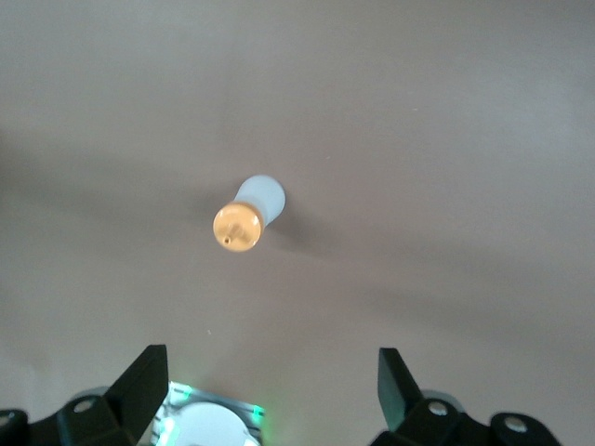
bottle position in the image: (250, 213)
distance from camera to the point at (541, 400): 23.6 inches.
